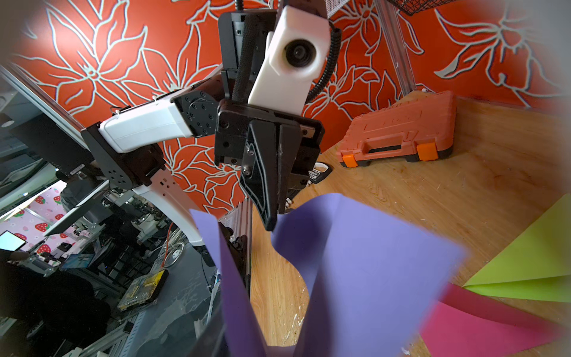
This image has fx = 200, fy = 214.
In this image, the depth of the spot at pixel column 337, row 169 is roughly 64.7 cm.
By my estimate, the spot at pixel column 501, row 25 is 40.8 cm from the camera.
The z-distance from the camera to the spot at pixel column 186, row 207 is 44.3 cm.
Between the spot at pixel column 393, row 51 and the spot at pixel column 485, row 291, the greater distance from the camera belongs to the spot at pixel column 393, row 51.
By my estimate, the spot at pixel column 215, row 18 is 60.5 cm from the camera.
